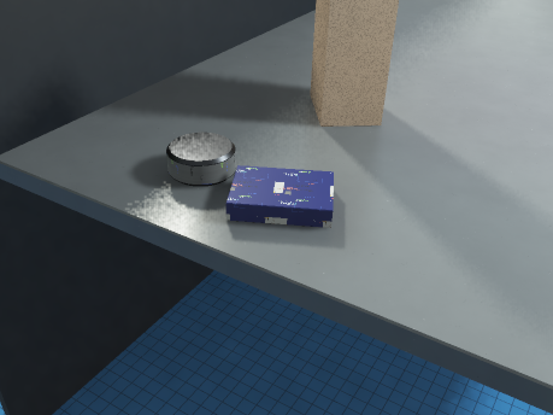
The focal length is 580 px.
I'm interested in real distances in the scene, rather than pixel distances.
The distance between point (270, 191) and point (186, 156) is 117 millimeters.
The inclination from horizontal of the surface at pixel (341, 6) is 90 deg.
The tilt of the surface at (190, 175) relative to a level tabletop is 90 deg.
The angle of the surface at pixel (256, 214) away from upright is 0 deg.
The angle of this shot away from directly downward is 57 deg.
